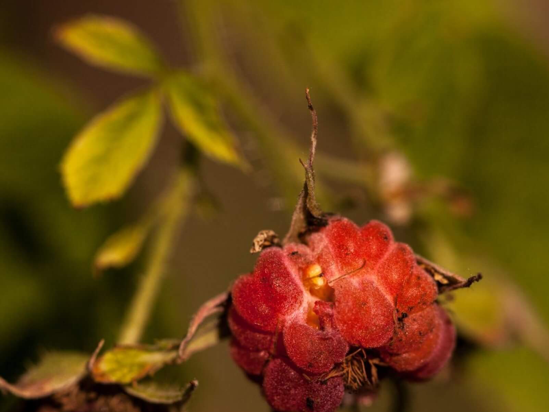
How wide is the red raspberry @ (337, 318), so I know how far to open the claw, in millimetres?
13 millimetres
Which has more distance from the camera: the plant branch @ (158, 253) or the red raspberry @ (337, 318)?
The plant branch
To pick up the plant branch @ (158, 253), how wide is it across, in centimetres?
0.2 centimetres
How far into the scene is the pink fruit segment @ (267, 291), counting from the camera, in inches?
2.9 inches
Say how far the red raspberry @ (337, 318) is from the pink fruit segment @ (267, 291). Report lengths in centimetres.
0.5 centimetres
